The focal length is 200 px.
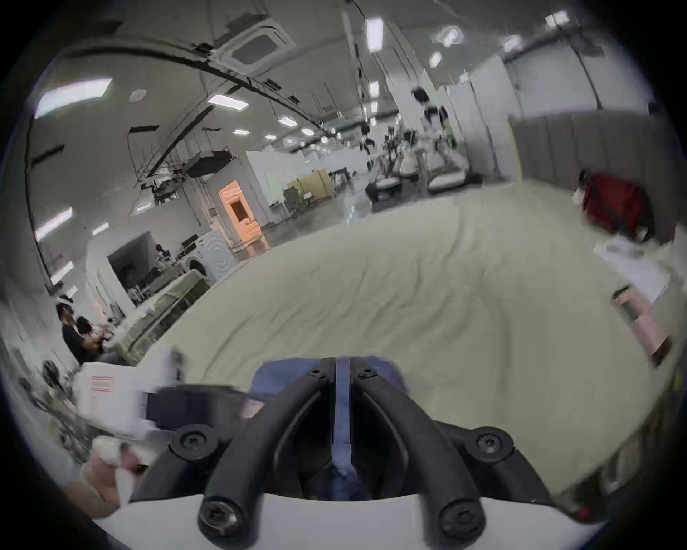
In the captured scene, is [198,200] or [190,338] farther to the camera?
[198,200]

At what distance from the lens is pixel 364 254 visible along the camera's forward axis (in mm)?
635

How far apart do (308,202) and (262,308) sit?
289.32 inches

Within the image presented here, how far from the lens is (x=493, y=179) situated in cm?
245.0

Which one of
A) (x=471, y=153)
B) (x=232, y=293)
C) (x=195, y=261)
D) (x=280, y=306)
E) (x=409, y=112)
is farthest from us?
(x=409, y=112)

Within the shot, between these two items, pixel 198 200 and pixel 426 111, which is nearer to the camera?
pixel 426 111

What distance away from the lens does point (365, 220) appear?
3.376ft

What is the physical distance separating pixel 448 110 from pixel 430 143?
2.137 m

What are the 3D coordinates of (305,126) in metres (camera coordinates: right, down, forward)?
(-1.464, -5.691, 6.346)

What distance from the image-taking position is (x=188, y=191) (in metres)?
5.919

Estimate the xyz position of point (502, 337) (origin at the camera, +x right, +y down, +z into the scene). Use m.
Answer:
(0.218, 0.086, 0.215)

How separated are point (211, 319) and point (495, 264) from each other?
2.955ft

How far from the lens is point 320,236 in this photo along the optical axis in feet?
3.584

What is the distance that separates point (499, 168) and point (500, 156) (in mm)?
201

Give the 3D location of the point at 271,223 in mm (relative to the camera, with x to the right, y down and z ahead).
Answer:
(-2655, -1909, 7051)

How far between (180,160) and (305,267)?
8.212 m

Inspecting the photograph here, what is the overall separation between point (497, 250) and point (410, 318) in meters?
0.279

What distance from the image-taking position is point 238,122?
5665 millimetres

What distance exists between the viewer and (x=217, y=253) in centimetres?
260.5

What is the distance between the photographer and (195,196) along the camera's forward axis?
19.769ft

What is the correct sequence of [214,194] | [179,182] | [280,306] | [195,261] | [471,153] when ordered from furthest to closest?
[214,194] → [179,182] → [471,153] → [195,261] → [280,306]

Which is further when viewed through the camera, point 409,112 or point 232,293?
point 409,112

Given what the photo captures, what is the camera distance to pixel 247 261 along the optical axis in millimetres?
1322
